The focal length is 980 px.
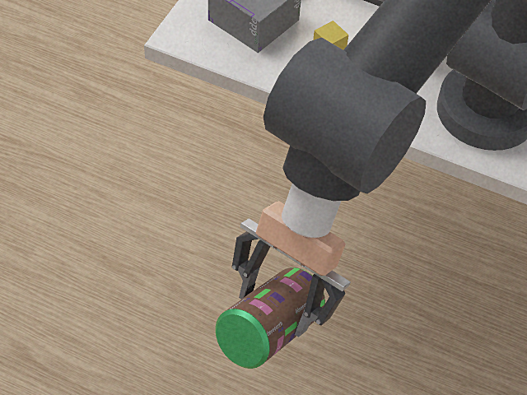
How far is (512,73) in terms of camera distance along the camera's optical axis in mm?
1191

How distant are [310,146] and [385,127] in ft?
0.251

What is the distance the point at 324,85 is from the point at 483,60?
0.404 metres

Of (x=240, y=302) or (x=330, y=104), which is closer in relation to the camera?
(x=330, y=104)

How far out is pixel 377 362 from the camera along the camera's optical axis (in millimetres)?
1903

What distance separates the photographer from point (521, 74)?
1185 millimetres

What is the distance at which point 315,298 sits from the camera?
3.261 feet

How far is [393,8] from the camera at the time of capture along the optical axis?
0.905m

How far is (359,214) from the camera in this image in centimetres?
210.5

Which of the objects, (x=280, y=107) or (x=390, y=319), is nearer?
(x=280, y=107)

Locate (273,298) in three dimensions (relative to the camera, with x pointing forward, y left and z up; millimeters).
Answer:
(1013, -11, -104)

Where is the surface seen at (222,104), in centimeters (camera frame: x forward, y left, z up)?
(226.8, 9.4, 21.4)

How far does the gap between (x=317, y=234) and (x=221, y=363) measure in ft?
3.218

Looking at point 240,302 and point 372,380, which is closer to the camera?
point 240,302

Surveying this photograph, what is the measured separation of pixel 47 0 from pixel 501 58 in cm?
153.1

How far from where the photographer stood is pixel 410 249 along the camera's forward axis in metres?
2.058

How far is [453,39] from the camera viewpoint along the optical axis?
0.915 meters

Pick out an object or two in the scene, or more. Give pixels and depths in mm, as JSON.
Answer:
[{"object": "can", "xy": [264, 318], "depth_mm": 985}]
